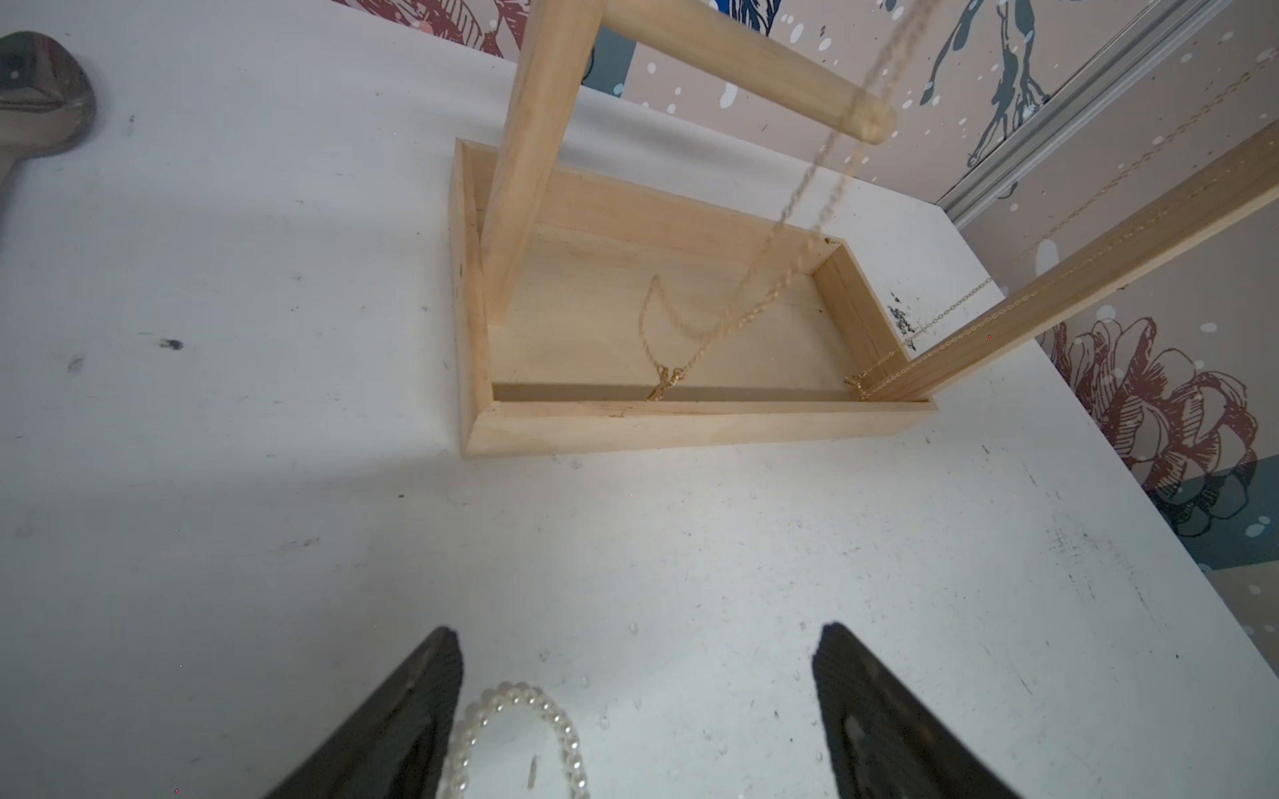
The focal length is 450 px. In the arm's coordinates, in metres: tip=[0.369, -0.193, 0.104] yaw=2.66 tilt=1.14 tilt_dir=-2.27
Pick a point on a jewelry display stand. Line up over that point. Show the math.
Jewelry display stand: at (691, 423)
Going straight down, the gripper lands at: (528, 681)
Error right in the image ≈ 0.057 m
Error up in the image ≈ 0.100 m
Image right, in the arm's axes = (cos(yaw), sin(yaw)) = (cos(2.66), sin(2.66)) = (-0.886, 0.463)
Image up, in the arm's axes = (-sin(yaw), cos(yaw)) = (-0.463, -0.886)
Move = error right × image right + error up × image up = 0.057 × (-0.886, 0.463) + 0.100 × (-0.463, -0.886) = (-0.097, -0.062) m
Target = tip + move = (0.369, -0.193) + (-0.097, -0.062) = (0.272, -0.255) m
Distance to move = √((-0.097)² + (-0.062)²) = 0.115 m
Lined up before the move (within 0.02 m)? 0.115 ≥ 0.02, so no
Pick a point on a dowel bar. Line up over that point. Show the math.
Dowel bar: at (725, 62)
Going straight down, the gripper lands at: (528, 681)
Error right in the image ≈ 0.007 m
Error up in the image ≈ 0.151 m
Image right, in the arm's axes = (cos(yaw), sin(yaw)) = (cos(2.66), sin(2.66)) = (-0.886, 0.463)
Image up, in the arm's axes = (-sin(yaw), cos(yaw)) = (-0.463, -0.886)
Move = error right × image right + error up × image up = 0.007 × (-0.886, 0.463) + 0.151 × (-0.463, -0.886) = (-0.076, -0.131) m
Target = tip + move = (0.369, -0.193) + (-0.076, -0.131) = (0.293, -0.324) m
Distance to move = √((-0.076)² + (-0.131)²) = 0.151 m
Lined up before the move (within 0.02 m)? 0.151 ≥ 0.02, so no
